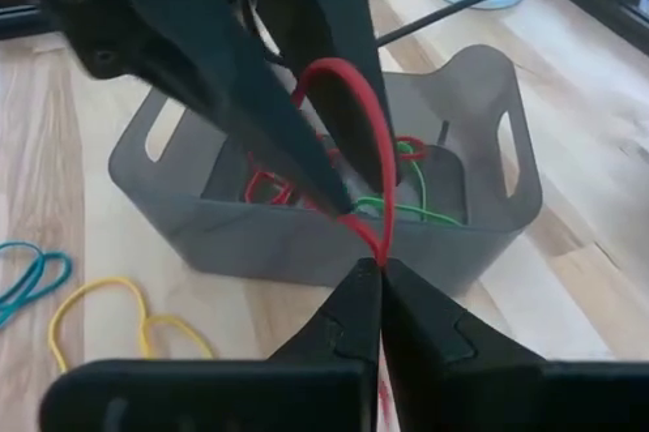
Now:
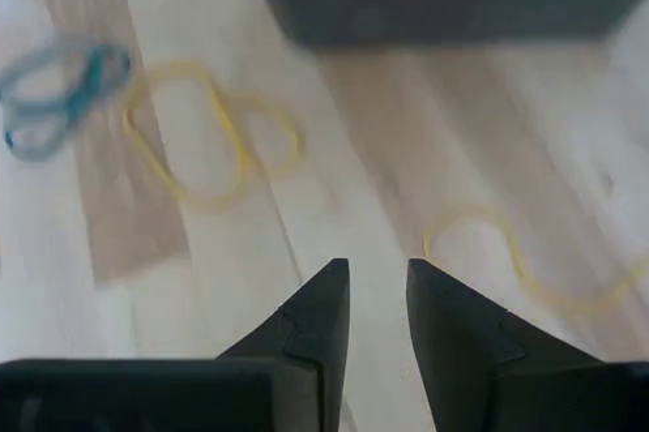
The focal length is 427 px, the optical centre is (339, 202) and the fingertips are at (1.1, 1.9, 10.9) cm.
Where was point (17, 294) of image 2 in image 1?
out of view
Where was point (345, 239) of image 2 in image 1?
out of view
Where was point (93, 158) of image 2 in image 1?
[6, 370]
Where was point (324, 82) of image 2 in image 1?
[247, 302]
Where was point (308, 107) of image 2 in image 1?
[228, 331]
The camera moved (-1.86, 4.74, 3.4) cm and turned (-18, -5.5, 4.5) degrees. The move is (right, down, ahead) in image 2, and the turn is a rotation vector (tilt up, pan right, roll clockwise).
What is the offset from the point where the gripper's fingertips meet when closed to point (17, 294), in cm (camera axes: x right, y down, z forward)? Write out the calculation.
Same point in image 1: out of view, so can't triangulate
Estimated depth ≈ 19.4 cm
Right of the camera ≈ -14.9 cm
Down from the camera ≈ 4.2 cm
From the fingertips = (right, down, depth) − fingertips = (-14.9, 4.2, 19.4) − (1.1, 1.9, 10.9) = (-16.0, 2.3, 8.5) cm
Would the fingertips close on that exact spot? no
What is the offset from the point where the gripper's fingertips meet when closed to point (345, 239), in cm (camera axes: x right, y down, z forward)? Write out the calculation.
Same point in image 1: out of view, so can't triangulate
Estimated depth ≈ 18.8 cm
Right of the camera = (x − centre x) × depth ÷ focal length = (345 − 339) × 18.8 ÷ 427 = 0.3 cm
Down from the camera = (y − centre y) × depth ÷ focal length = (239 − 202) × 18.8 ÷ 427 = 1.6 cm
From the fingertips = (right, down, depth) − fingertips = (0.3, 1.6, 18.8) − (1.1, 1.9, 10.9) = (-0.8, -0.3, 7.9) cm
Would the fingertips close on that exact spot? no
